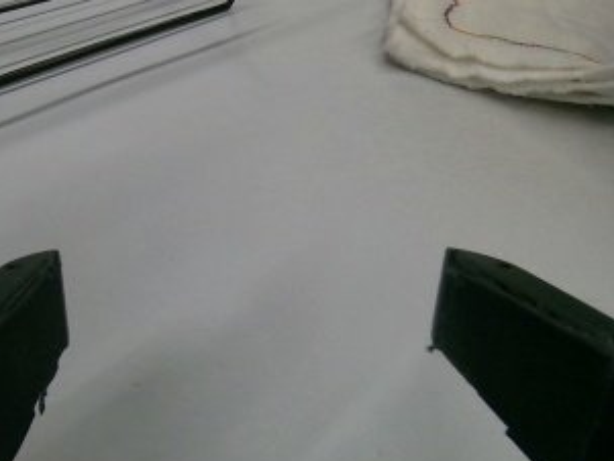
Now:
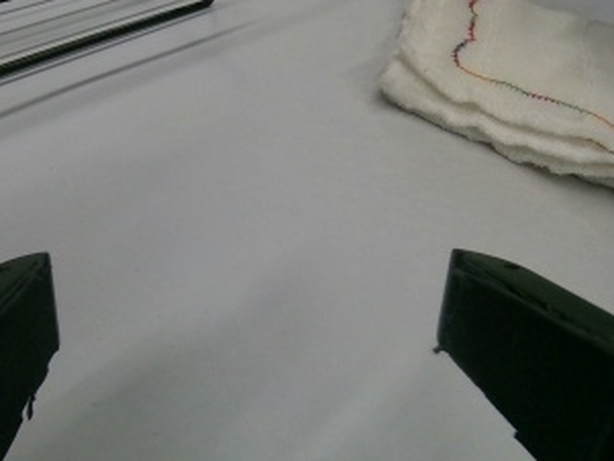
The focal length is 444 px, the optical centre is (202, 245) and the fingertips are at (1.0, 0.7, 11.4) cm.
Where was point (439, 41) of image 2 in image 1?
[430, 7]
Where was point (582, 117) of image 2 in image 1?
[568, 56]
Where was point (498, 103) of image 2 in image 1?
[492, 52]
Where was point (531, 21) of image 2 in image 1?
out of view
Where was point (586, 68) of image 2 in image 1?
[558, 20]
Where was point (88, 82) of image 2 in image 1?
[113, 82]
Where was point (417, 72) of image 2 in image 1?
[418, 34]
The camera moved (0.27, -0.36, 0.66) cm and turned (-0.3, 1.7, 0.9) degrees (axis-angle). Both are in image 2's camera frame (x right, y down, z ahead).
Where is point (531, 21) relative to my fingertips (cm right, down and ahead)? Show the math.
Match in image 1: out of view, so can't triangulate
Depth ≈ 25.4 cm
Right of the camera ≈ 19.0 cm
Down from the camera ≈ -12.9 cm
Offset = (right, down, depth) - fingertips = (19.0, -12.9, 25.4) - (1.0, 0.7, 11.4) = (18.0, -13.6, 14.0) cm
Would the fingertips close on that exact spot? no
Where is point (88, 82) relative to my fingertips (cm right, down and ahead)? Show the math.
Match in image 1: (113, 82)
Lens distortion: small
Without the rotation = (113, 82) rotated by (0.3, -1.7, -0.9) degrees = (96, 80)
Disparity in x = 96 - 88 = 8 px, too small to triangulate
Depth ≈ 21.0 cm
Right of the camera = (x - centre x) × depth / focal length = (88 - 202) × 21.0 / 444 = -5.4 cm
Down from the camera = (y - centre y) × depth / focal length = (82 - 245) × 21.0 / 444 = -7.7 cm
Offset = (right, down, depth) - fingertips = (-5.4, -7.7, 21.0) - (1.0, 0.7, 11.4) = (-6.4, -8.4, 9.6) cm
Would the fingertips close on that exact spot? no
